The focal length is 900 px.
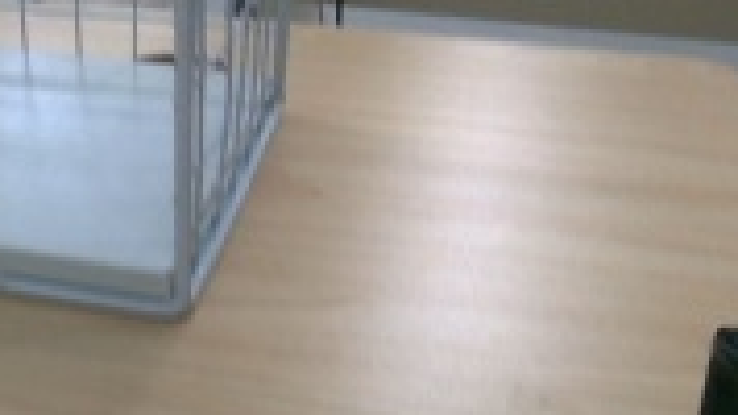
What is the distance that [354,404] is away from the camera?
0.225 meters

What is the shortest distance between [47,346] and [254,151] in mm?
124

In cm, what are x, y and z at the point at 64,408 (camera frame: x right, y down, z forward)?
(-7.4, 4.9, 21.0)

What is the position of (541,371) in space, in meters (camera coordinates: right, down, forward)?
(0.043, 0.043, 0.244)

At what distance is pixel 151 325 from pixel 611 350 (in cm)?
12.4

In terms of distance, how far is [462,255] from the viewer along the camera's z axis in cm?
29.1

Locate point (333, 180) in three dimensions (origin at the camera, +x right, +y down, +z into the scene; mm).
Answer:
(-14, -9, 329)

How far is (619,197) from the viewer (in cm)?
33.4

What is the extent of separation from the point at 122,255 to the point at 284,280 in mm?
49

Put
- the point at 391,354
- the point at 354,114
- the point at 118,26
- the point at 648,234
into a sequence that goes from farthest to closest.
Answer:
the point at 118,26 → the point at 354,114 → the point at 648,234 → the point at 391,354

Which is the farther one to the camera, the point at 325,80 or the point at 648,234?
the point at 325,80

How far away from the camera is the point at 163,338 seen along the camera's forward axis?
0.240 meters

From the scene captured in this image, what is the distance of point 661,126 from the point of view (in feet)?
1.272

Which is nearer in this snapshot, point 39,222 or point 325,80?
point 39,222

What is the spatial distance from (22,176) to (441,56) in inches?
8.43

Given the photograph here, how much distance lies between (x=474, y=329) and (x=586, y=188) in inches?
3.92

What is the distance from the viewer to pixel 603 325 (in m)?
0.266

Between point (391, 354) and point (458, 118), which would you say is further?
point (458, 118)

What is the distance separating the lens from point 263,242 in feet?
0.943

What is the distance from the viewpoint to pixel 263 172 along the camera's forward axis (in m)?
0.329

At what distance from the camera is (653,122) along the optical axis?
39.0cm

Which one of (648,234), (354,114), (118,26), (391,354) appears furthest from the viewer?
(118,26)

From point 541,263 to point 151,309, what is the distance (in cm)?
12.0
